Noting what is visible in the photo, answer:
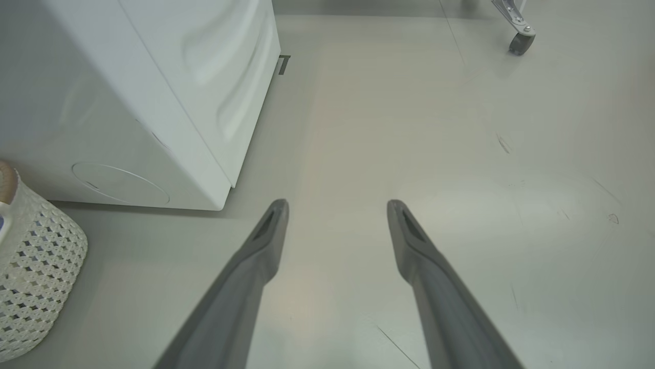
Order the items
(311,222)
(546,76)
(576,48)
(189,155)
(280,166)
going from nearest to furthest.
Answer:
1. (189,155)
2. (311,222)
3. (280,166)
4. (546,76)
5. (576,48)

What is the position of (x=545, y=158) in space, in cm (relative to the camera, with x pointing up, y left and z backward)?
(7.9, -39.3, -43.8)

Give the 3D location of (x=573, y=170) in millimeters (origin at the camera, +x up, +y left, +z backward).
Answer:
(55, -431, -420)

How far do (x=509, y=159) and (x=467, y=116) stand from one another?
0.411ft

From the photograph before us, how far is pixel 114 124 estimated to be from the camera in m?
0.225

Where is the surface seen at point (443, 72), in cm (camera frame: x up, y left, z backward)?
(31.4, -28.2, -59.7)

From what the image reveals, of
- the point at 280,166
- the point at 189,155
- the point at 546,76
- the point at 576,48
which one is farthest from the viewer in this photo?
the point at 576,48

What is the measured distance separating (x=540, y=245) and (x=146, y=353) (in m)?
0.538

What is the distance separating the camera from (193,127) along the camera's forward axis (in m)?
0.291

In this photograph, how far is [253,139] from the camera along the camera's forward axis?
1.616 feet

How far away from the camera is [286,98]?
0.561m

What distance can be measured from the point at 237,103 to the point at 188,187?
0.169m

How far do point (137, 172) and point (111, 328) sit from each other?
8.04 inches

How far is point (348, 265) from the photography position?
1.139ft

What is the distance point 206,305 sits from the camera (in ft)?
0.206

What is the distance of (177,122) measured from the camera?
10.34 inches

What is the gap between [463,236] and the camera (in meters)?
0.363

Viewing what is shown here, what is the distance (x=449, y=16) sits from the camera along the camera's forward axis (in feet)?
2.491

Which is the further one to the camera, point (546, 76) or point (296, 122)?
point (546, 76)

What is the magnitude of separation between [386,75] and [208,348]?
660 millimetres

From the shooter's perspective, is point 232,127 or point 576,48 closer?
point 232,127

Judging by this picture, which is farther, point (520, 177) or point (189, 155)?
point (520, 177)

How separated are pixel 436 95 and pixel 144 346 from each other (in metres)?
0.670
